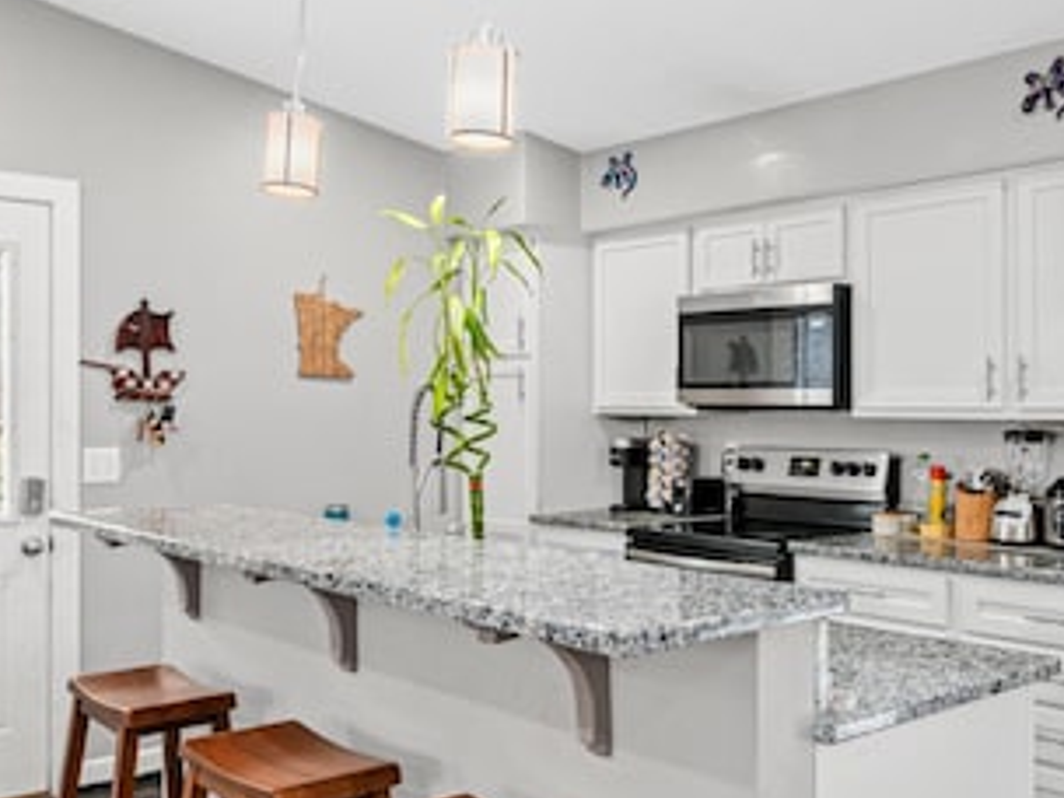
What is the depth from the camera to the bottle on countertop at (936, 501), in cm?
419.3
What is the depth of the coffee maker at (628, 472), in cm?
534.4
